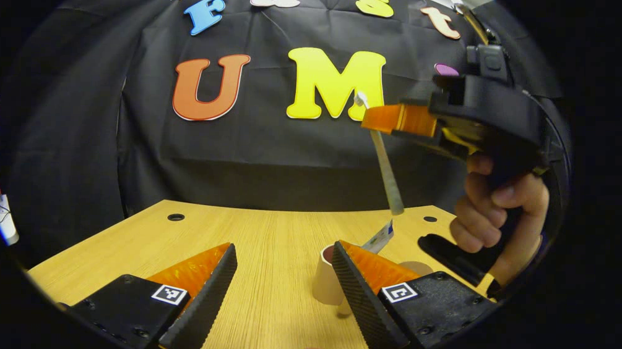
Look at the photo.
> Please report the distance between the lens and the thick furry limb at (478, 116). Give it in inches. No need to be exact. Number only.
can't see any thick furry limb
> Point to the wooden table.
(263, 235)
> At what distance from the camera does pixel (187, 157) appear? Give it in inches. No need to be exact. Number only.
21
